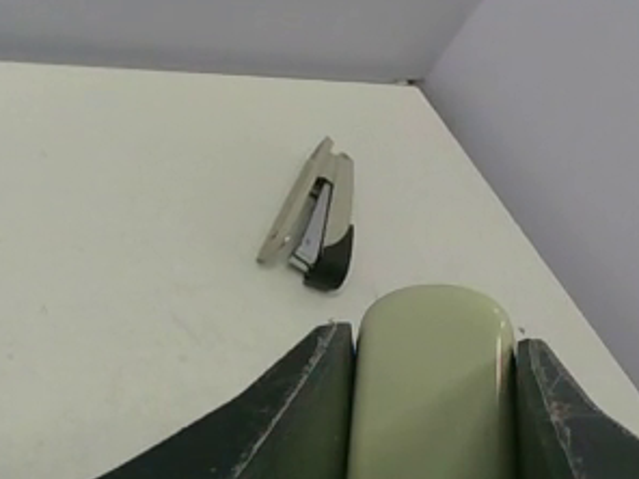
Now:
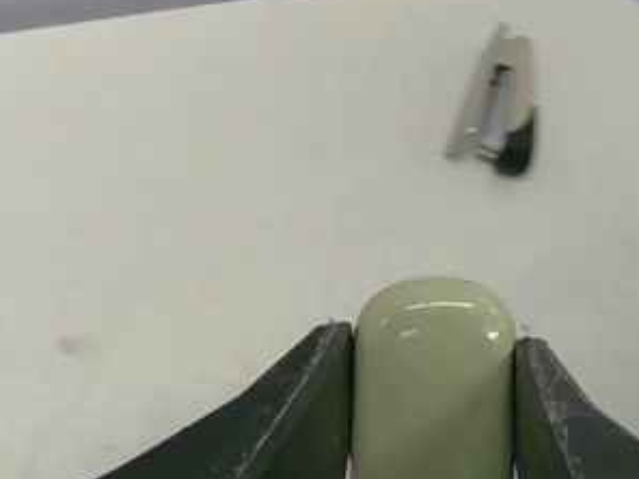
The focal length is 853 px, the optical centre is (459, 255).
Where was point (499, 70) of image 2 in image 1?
[320, 183]
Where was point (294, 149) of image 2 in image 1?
[91, 232]
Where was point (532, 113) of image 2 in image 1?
[349, 230]
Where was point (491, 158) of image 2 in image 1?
[301, 269]
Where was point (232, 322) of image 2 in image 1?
out of view
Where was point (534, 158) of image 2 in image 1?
[346, 275]
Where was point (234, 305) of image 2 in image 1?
out of view
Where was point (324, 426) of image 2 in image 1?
on the gripper
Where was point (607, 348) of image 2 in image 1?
hidden
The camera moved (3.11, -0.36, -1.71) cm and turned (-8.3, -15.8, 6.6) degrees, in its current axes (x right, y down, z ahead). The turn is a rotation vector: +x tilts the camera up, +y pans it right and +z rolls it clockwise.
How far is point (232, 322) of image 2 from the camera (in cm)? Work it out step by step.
Match in image 1: out of view, so can't triangulate
Estimated depth: about 51.4 cm
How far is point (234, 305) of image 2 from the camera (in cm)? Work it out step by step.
Match in image 1: out of view, so can't triangulate
Estimated depth: about 52.2 cm
